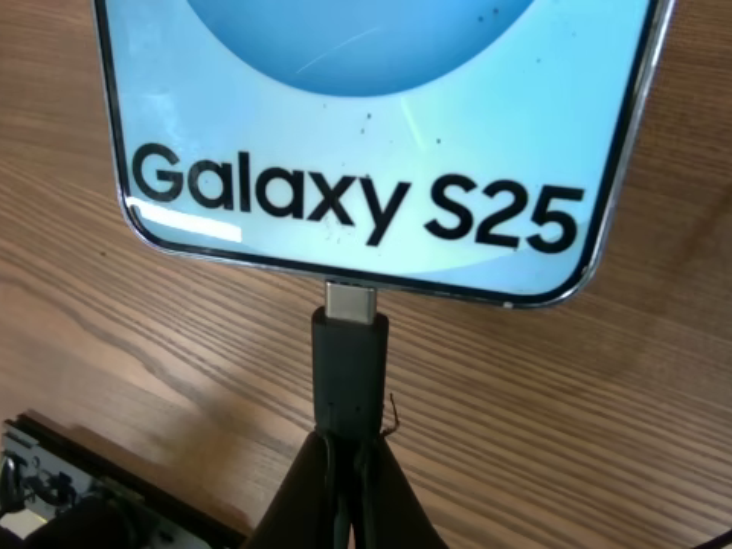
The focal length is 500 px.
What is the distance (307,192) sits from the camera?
0.210ft

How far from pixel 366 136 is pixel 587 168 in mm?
25

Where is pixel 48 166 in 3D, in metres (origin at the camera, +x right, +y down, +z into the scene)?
(-0.278, -0.094, 0.419)

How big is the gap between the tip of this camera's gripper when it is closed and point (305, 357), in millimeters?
272

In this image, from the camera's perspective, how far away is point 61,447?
434mm

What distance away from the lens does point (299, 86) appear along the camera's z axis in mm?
60

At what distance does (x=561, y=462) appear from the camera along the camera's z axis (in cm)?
31.6

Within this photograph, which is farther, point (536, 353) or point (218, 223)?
point (536, 353)

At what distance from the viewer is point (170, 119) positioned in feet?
0.212

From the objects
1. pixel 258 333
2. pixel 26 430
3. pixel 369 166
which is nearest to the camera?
pixel 369 166

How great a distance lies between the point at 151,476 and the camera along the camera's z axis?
0.424 metres

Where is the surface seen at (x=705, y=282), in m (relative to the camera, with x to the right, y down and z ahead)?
(0.189, 0.005, 0.281)

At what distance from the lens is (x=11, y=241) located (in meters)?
0.442

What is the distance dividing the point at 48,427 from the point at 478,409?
0.402 meters

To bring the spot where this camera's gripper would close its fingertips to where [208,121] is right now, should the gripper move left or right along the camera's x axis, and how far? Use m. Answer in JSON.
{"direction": "left", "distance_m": 0.017}

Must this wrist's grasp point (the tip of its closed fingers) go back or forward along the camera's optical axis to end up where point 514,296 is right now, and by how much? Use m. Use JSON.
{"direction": "back", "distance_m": 0.033}

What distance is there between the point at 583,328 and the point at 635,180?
0.091 meters

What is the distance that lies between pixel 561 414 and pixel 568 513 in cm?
6.6

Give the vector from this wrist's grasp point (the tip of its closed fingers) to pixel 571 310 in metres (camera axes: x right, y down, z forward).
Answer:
(0.128, -0.013, 0.209)

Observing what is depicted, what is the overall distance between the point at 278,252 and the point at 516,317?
269mm

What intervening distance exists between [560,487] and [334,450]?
287mm

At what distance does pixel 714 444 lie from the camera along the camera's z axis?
0.289m

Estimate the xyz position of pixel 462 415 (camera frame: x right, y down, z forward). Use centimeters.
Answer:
(6.4, 9.4, 33.2)

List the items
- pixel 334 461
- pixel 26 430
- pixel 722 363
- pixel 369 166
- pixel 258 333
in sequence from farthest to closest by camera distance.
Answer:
pixel 26 430 > pixel 258 333 > pixel 722 363 > pixel 334 461 > pixel 369 166

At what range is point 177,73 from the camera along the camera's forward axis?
6.3 cm

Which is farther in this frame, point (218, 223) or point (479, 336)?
point (479, 336)

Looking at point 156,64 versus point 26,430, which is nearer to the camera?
point 156,64
